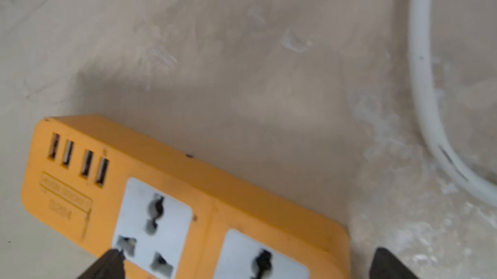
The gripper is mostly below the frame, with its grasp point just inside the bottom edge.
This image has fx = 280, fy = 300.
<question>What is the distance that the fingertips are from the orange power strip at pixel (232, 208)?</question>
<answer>The gap between the jaw tips and the orange power strip is about 2.3 cm.</answer>
